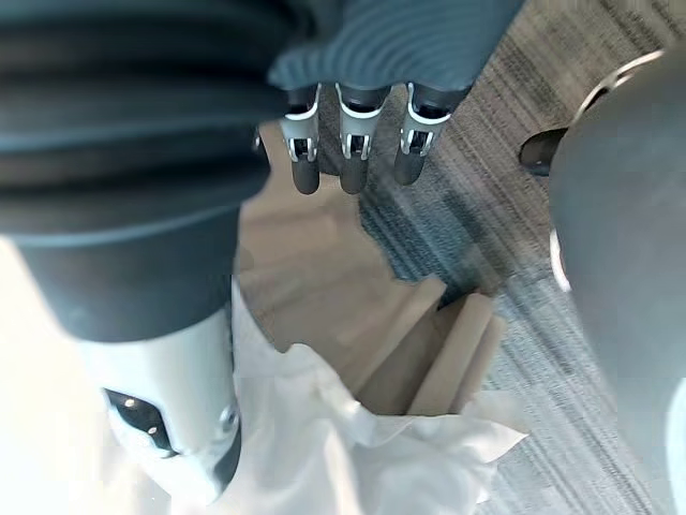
- Tell me the distance between the camera and point (670,355). [mm] A rough figure will do. Tell me briefly.
- Looks like 119 mm.
- Tell me the distance between the camera and point (679,315). [mm] A rough figure will do. Tell me briefly.
- Looks like 115 mm.
- Tell me the distance between the camera and point (669,321). [mm] A rough figure will do. Tell me briefly.
- Looks like 119 mm.
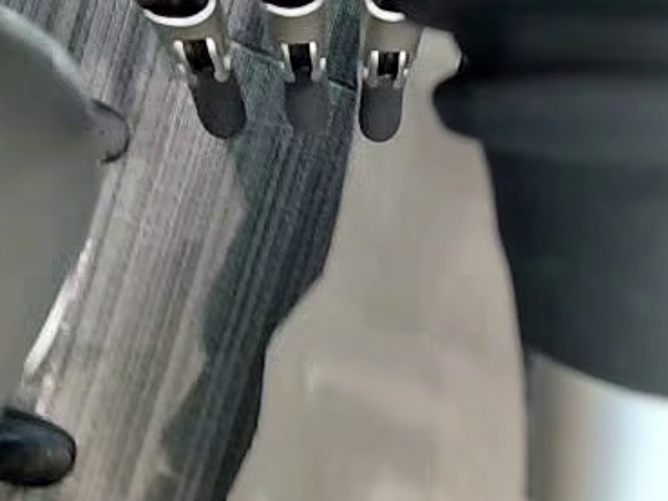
- Tell me the distance between the camera and point (408,46). [mm] A rough figure will do. Tell me briefly.
- Looks like 139 mm.
- Tell me the distance between the camera and point (151,123). [mm] A rough figure will do. Tell me briefly.
- Looks like 627 mm.
- Tell me the distance between the camera and point (147,263). [mm] A rough figure will do. Tell me briefly.
- Looks like 649 mm.
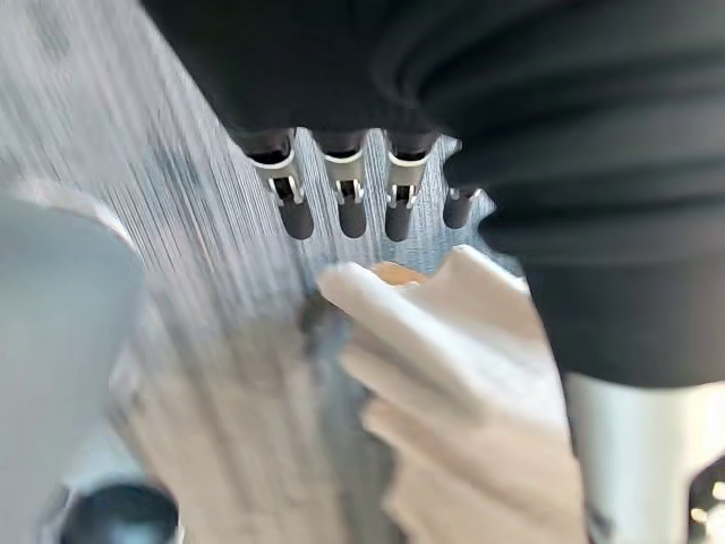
- Tell me the distance between the camera and point (270,482). [mm] A rough figure will do. Tell me briefly.
- Looks like 738 mm.
- Tell me the distance between the camera and point (125,152). [mm] A rough figure will do. Tell me briefly.
- Looks like 468 mm.
- Tell me the distance between the camera and point (278,149). [mm] A rough figure will do. Tell me briefly.
- Looks like 119 mm.
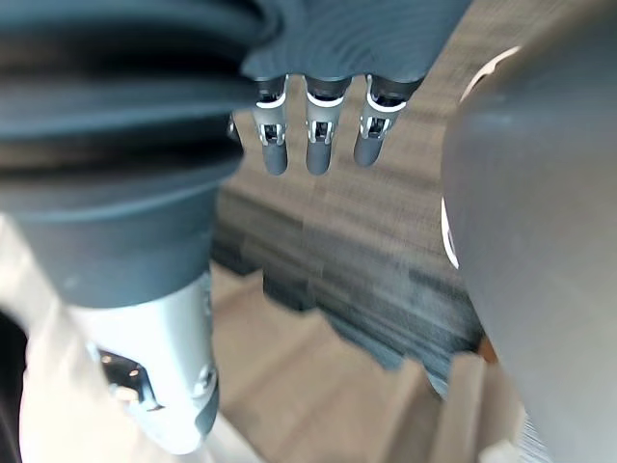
- Tell me the distance between the camera and point (523,142). [mm] A rough figure will do. Tell me briefly.
- Looks like 108 mm.
- Tell me the distance between the camera and point (143,328). [mm] A rough figure will do. Tell me briefly.
- Looks like 65 mm.
- Tell me the distance between the camera and point (583,52). [mm] A rough figure will do. Tell me briefly.
- Looks like 91 mm.
